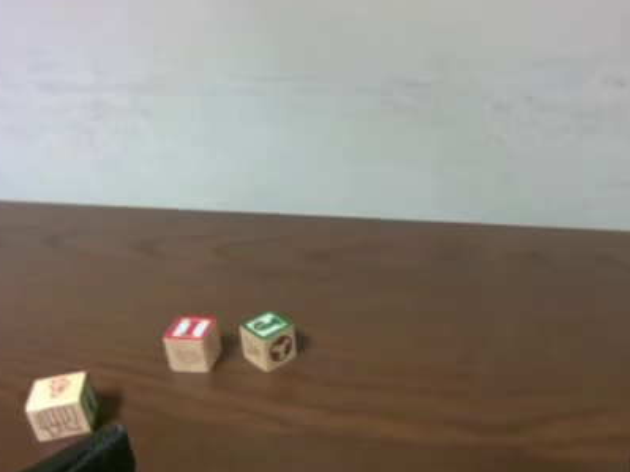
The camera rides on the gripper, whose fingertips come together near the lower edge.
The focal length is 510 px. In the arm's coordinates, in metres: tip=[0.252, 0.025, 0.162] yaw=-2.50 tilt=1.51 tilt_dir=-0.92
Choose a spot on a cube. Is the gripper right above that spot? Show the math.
Cube: pixel (62, 397)
Going straight down, the gripper lands: below the image
Offset right in the image ≈ -0.199 m
Offset up in the image ≈ 0.172 m
Image right, in the arm's axes = (cos(yaw), sin(yaw)) = (cos(-2.50), sin(-2.50)) = (-0.801, -0.598)
Image up, in the arm's axes = (-sin(yaw), cos(yaw)) = (0.598, -0.801)
Move = offset right * image right + offset up * image up = -0.199 * (-0.801, -0.598) + 0.172 * (0.598, -0.801) = (0.262, -0.019) m
New position = tip + move = (0.252, 0.025) + (0.262, -0.019) = (0.514, 0.006) m
Length of the move = sqrt(0.262^2 + (-0.019)^2) = 0.263 m
Lined up (within 0.02 m)? 0.263 >= 0.02, so no
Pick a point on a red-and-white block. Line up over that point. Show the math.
Red-and-white block: pixel (193, 343)
Going straight down, the gripper lands: below the image
Offset right in the image ≈ -0.137 m
Offset up in the image ≈ 0.234 m
Image right, in the arm's axes = (cos(yaw), sin(yaw)) = (cos(-2.50), sin(-2.50)) = (-0.801, -0.598)
Image up, in the arm's axes = (-sin(yaw), cos(yaw)) = (0.598, -0.801)
Move = offset right * image right + offset up * image up = -0.137 * (-0.801, -0.598) + 0.234 * (0.598, -0.801) = (0.250, -0.106) m
New position = tip + move = (0.252, 0.025) + (0.250, -0.106) = (0.502, -0.081) m
Length of the move = sqrt(0.250^2 + (-0.106)^2) = 0.272 m
Lined up before the move (within 0.02 m)? 0.272 >= 0.02, so no
